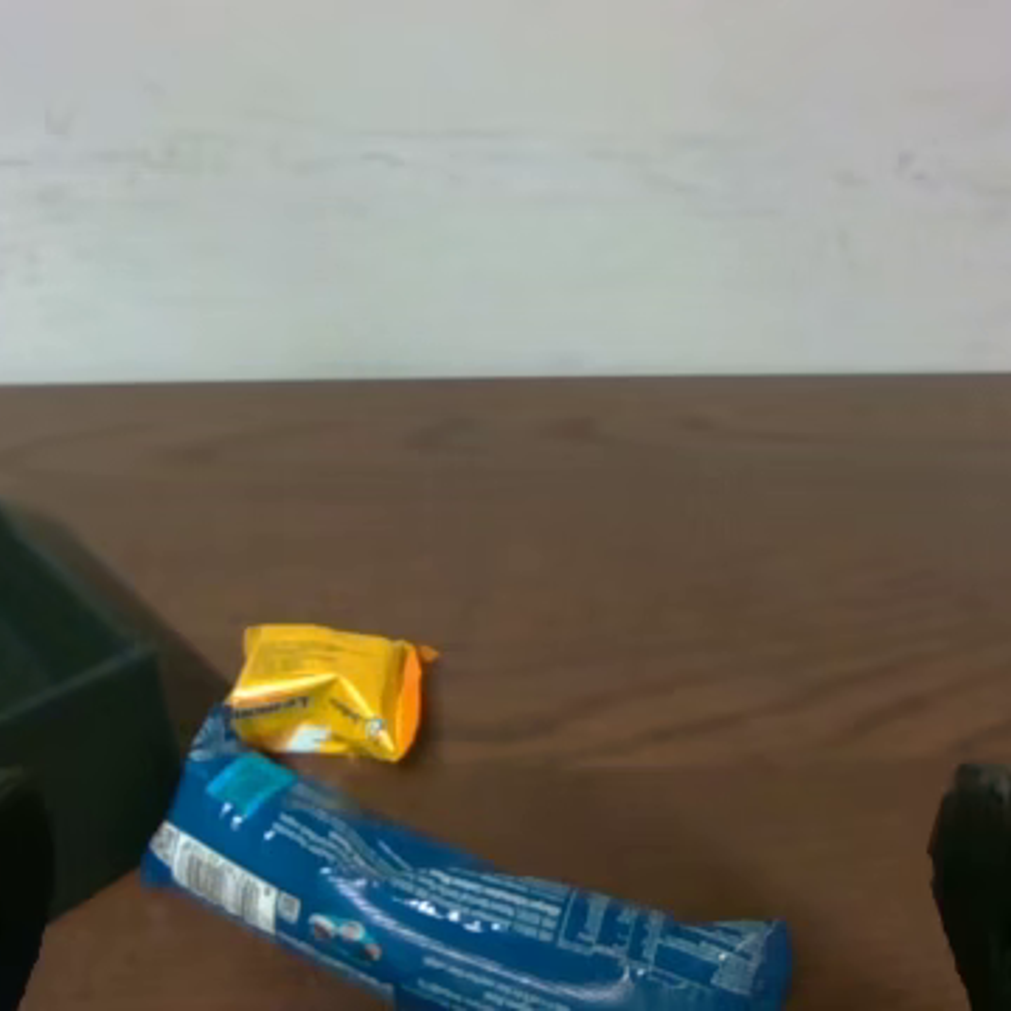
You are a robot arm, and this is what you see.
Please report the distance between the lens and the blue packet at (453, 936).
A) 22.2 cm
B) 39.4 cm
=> A
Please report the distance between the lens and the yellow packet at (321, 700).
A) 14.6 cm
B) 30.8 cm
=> B
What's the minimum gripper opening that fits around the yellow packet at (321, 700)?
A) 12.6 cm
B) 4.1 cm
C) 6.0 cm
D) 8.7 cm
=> B
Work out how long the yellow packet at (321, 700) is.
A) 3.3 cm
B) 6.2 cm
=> B
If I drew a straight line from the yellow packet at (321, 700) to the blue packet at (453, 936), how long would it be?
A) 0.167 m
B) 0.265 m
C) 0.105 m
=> C
